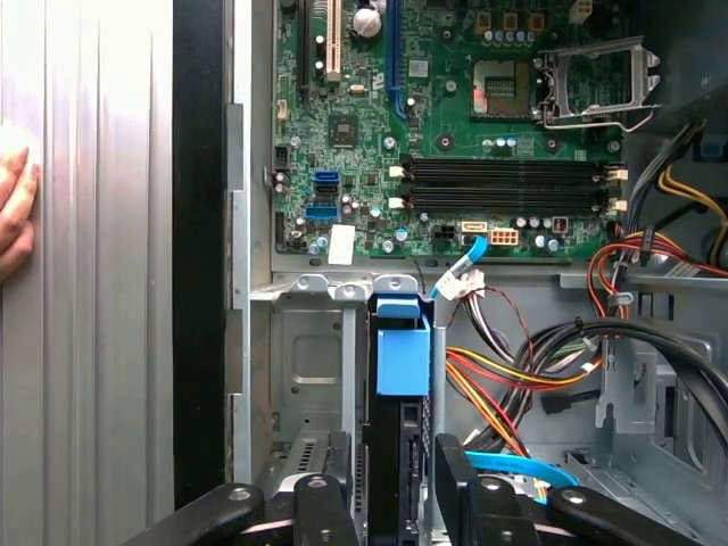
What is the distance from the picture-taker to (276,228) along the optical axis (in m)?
0.31

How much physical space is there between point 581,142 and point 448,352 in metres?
0.18

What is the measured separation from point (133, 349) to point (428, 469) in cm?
25.2

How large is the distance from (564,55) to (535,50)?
0.78 inches

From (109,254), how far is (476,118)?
0.940 feet

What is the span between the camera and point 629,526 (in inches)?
3.67

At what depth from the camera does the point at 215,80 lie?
159 millimetres

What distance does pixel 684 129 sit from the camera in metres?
0.30

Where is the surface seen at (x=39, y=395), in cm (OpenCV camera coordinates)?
(-24.8, 8.8, 33.9)

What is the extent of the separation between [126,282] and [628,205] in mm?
374

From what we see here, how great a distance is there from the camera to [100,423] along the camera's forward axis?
34.1 centimetres

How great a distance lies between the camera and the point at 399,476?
0.18 meters

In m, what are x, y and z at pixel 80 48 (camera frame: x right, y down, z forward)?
(-0.212, -0.172, 0.332)

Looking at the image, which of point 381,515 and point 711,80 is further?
point 711,80

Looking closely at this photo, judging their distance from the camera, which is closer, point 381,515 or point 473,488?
point 473,488

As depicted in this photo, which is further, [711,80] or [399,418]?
[711,80]

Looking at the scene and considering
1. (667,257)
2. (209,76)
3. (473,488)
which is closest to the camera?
(473,488)

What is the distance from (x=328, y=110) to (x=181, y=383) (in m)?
0.22

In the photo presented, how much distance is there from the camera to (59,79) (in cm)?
33.2

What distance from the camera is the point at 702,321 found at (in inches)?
9.30

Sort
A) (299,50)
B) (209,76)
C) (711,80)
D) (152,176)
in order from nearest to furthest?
(209,76), (711,80), (299,50), (152,176)

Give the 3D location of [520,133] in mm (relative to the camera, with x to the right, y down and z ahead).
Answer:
(109, -102, 314)

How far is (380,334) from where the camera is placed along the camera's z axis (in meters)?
0.18
